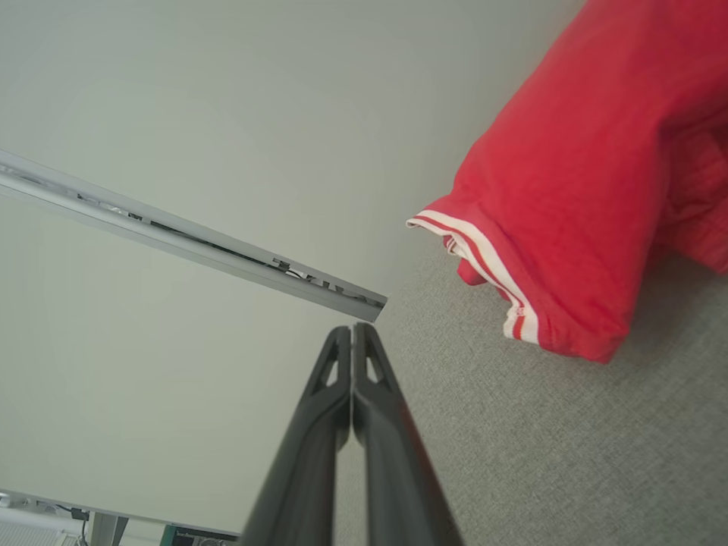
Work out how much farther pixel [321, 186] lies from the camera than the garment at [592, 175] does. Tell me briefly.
Measured from the camera, pixel [321, 186] sits behind the garment at [592, 175] by 535 millimeters.
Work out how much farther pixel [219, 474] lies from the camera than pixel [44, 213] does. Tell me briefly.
Measured from the camera, pixel [219, 474] sits behind pixel [44, 213] by 338 millimeters.
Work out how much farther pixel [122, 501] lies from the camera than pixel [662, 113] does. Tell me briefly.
Measured from the camera, pixel [122, 501] sits behind pixel [662, 113] by 879 millimeters.
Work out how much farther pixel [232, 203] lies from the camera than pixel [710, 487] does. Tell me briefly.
Measured from the camera, pixel [232, 203] sits behind pixel [710, 487] by 560 millimeters.
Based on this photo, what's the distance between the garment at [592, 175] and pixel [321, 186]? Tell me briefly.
The 3D distance between the garment at [592, 175] and pixel [321, 186] comes to 573 millimeters.
